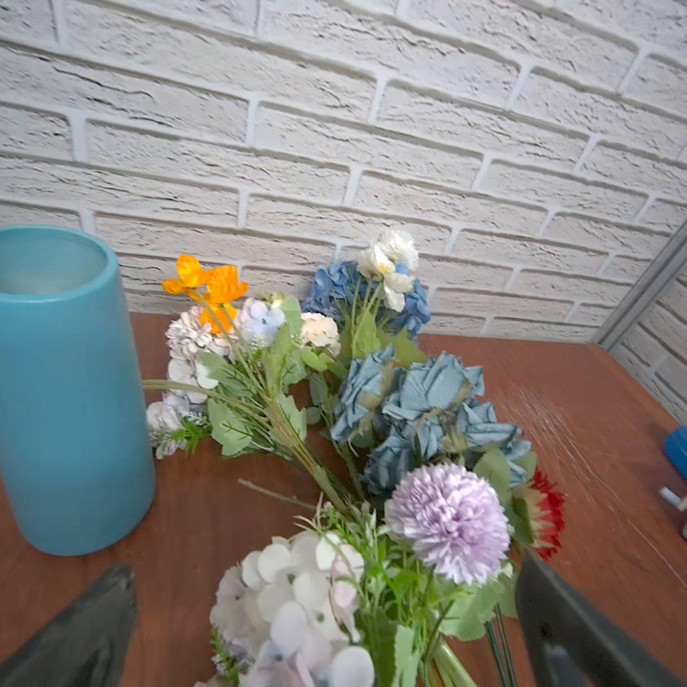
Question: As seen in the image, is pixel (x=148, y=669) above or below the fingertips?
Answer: below

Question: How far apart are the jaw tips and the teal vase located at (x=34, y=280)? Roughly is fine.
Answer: 228 millimetres

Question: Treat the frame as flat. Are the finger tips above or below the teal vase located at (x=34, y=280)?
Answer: below

